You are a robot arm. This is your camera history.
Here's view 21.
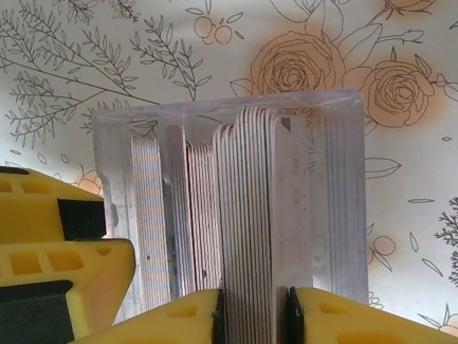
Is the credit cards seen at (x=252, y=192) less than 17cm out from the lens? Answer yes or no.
yes
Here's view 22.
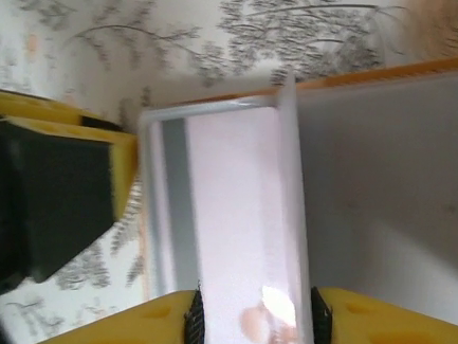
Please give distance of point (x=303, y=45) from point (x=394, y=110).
4cm
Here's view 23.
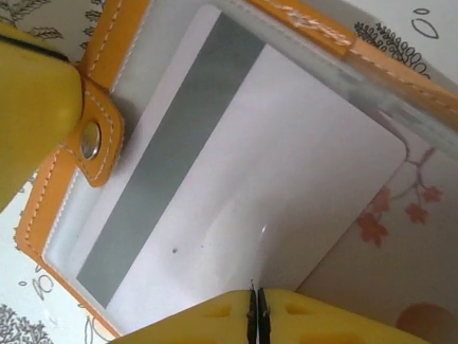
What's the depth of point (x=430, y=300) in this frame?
8cm
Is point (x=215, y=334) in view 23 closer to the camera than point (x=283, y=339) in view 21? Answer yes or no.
yes
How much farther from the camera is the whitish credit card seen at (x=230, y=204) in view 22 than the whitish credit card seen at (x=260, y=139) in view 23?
5cm
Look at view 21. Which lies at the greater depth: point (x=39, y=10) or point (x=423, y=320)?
point (x=39, y=10)
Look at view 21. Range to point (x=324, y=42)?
17cm
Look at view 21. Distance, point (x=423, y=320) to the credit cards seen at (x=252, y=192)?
12cm
